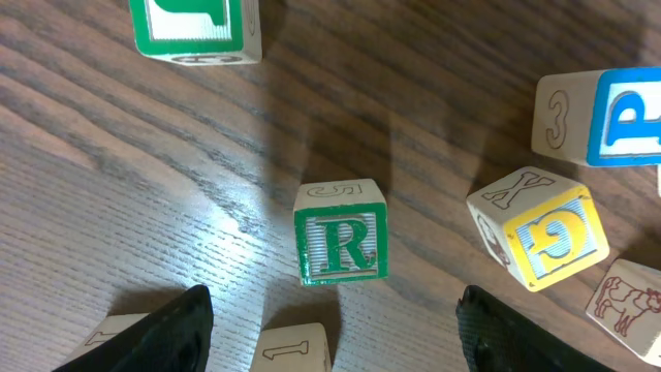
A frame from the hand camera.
Input: Viewed upside down, would the yellow-framed cube at (546,238) look higher in the photo than the corner cube at (630,300)?
[1] yes
[2] no
Output: 2
Input: Does dragging the yellow-framed cube at (546,238) leftward take it away from the middle of the image?
[1] no
[2] yes
Output: 1
